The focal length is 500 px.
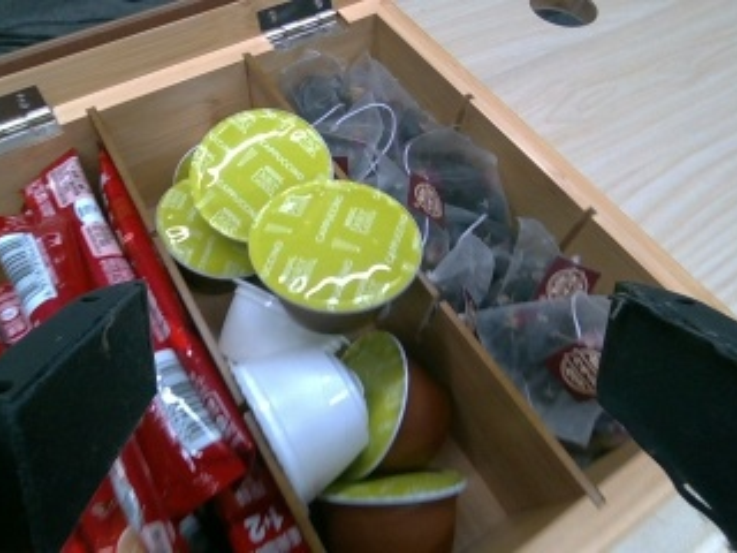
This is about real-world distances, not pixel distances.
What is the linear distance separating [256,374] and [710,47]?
40.4 centimetres

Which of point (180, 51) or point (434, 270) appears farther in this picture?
point (180, 51)

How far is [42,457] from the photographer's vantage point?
0.06m

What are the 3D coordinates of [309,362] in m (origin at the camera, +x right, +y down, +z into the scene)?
(-0.018, 0.026, 0.153)

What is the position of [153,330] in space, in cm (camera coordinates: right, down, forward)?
(-7.2, 1.8, 16.1)

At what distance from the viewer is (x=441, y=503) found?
0.499 feet

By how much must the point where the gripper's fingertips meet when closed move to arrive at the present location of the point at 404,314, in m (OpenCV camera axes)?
(0.011, 0.007, 0.074)

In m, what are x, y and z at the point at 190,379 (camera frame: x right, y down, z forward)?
(-0.056, 0.032, 0.152)

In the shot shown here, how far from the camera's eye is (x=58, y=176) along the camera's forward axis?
19.0cm

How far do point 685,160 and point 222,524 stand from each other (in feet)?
1.05

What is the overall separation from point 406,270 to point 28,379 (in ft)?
0.35

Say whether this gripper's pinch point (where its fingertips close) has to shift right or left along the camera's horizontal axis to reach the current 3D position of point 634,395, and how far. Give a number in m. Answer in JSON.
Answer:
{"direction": "right", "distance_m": 0.043}

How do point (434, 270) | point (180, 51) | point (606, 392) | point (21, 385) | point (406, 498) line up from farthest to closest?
point (180, 51)
point (434, 270)
point (406, 498)
point (606, 392)
point (21, 385)

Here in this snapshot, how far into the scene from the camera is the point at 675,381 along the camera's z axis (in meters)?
0.08

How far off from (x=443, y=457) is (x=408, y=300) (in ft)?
0.22

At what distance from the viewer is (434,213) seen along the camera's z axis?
0.20 meters

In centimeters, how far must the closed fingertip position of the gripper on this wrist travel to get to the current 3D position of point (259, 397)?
5.1

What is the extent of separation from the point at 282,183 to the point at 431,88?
0.300 ft

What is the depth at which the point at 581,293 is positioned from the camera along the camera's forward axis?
18.2 centimetres

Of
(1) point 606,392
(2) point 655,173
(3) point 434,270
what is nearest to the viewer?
(1) point 606,392

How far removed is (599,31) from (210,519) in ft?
1.31

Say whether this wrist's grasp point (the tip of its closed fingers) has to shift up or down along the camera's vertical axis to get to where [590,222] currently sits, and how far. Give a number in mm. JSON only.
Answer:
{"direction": "up", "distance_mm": 27}

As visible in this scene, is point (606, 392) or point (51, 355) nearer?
point (51, 355)

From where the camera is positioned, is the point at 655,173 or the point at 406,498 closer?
the point at 406,498

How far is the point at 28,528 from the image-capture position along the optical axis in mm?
58

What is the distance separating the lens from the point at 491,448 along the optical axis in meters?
0.18

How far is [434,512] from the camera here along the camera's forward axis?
0.15 m
